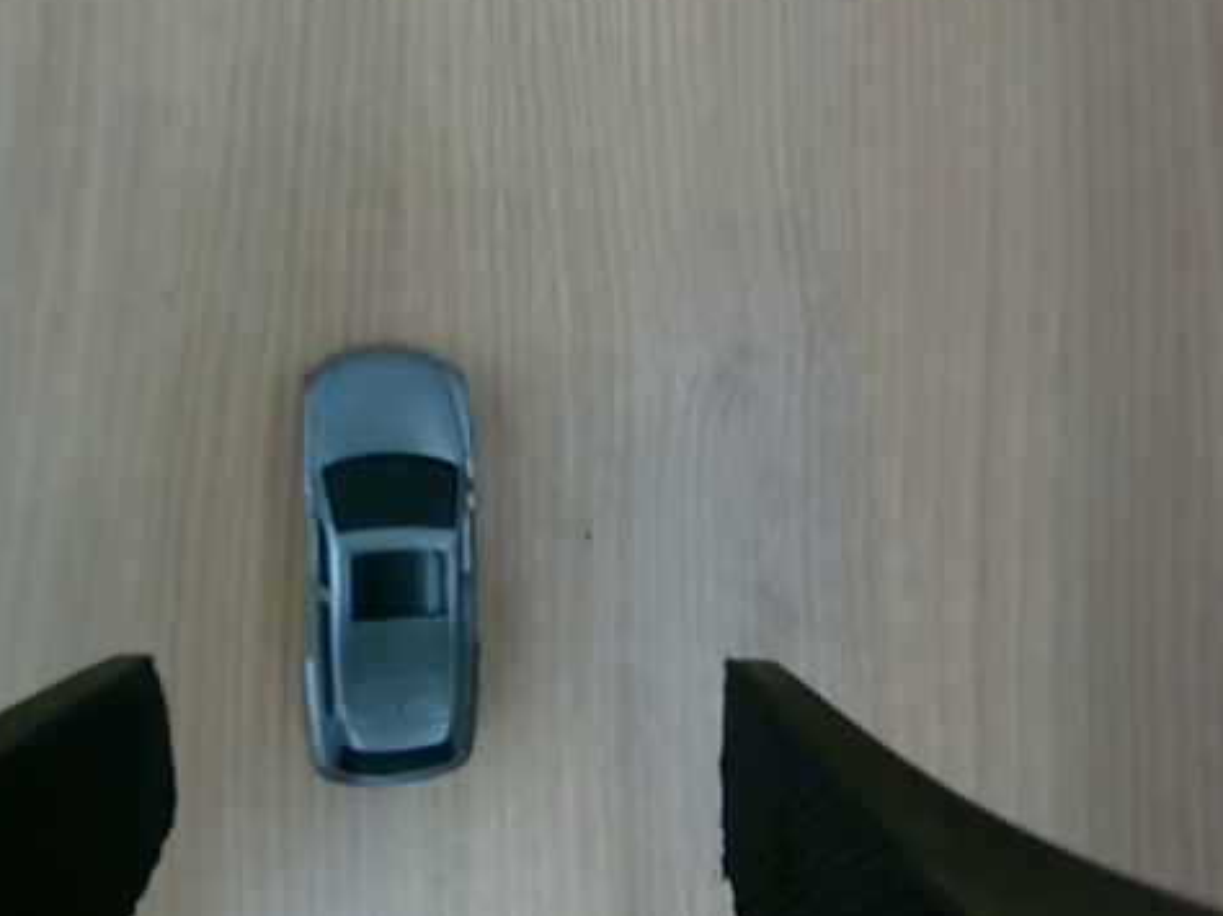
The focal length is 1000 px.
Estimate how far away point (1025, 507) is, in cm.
18.9
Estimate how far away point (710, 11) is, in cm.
18.1
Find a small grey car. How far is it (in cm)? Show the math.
Location: (388, 408)
Endpoints: (388, 349), (393, 780)
Size in pixels = √((393 − 388)² + (780 − 349)²) = 431 px
Physical size ≈ 6.5 cm
Distance = focal length × physical size ÷ size in pixels = 1000 × 6.5 ÷ 431 = 15.1 cm
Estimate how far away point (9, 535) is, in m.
0.156
